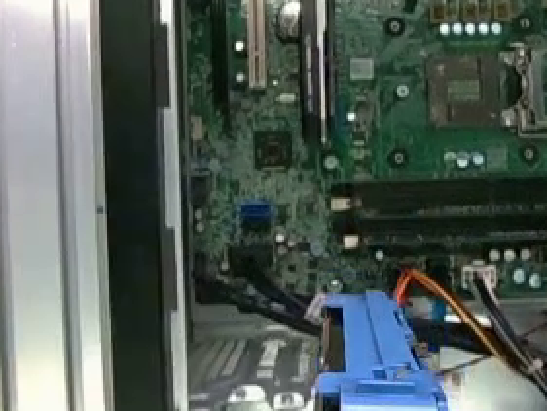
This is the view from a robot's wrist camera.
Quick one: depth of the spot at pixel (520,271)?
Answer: 42.8 cm
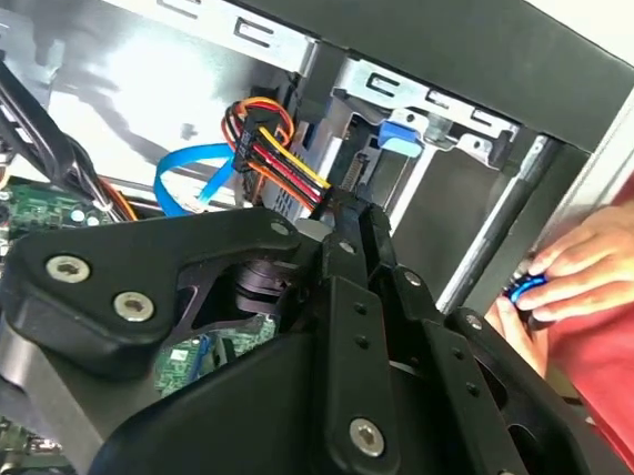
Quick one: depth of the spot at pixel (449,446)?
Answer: 7.3 cm
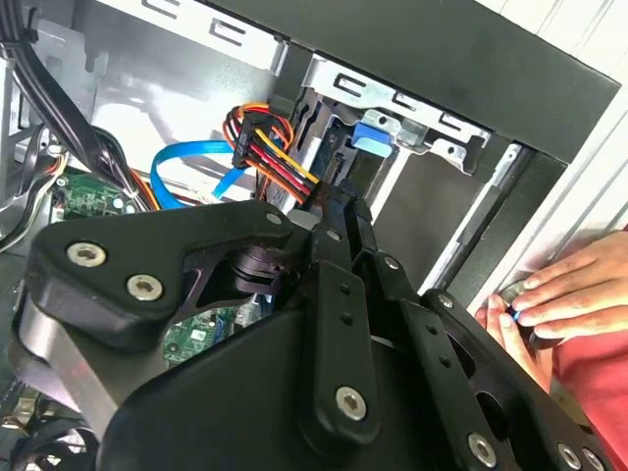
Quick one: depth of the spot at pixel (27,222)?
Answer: 30.8 cm
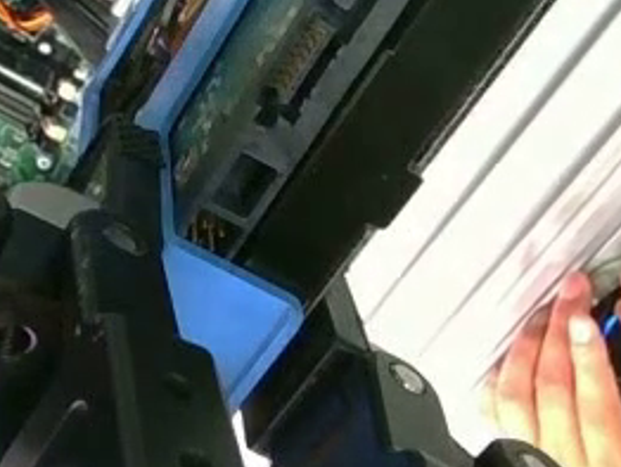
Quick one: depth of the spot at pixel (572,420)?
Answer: 52.1 cm
